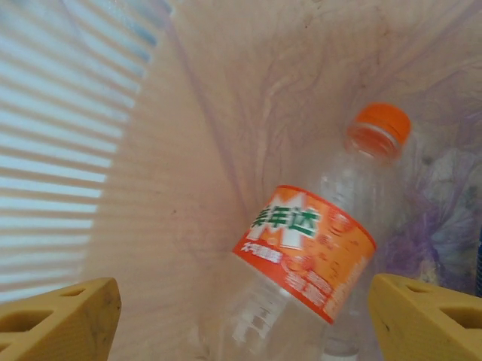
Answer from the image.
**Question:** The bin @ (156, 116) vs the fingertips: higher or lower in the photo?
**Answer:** higher

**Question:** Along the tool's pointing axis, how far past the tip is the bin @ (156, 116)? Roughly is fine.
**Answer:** around 0.23 m

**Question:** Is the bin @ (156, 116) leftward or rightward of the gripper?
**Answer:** left

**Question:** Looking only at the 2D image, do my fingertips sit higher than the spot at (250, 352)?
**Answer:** yes

